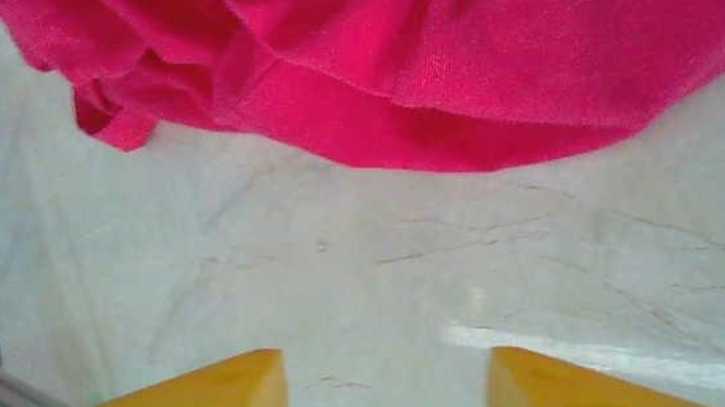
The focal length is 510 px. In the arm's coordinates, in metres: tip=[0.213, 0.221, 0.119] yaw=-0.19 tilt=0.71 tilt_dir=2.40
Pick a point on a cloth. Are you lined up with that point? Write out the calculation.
Cloth: pixel (429, 17)
Spot straight below the gripper: (563, 253)
Gap right in the picture ≈ -0.014 m
Gap up in the picture ≈ 0.071 m
Picture right, in the arm's axes = (cos(yaw), sin(yaw)) = (cos(-0.19), sin(-0.19)) = (0.982, -0.189)
Picture up, in the arm's axes = (-sin(yaw), cos(yaw)) = (0.189, 0.982)
Move = gap right × picture right + gap up × picture up = -0.014 × (0.982, -0.189) + 0.071 × (0.189, 0.982) = (0.000, 0.072) m
New position = tip + move = (0.213, 0.221) + (0.000, 0.072) = (0.213, 0.293) m
Length of the move = √(0.000² + 0.072²) = 0.072 m
Lined up (within 0.02 m)? 0.072 ≥ 0.02, so no
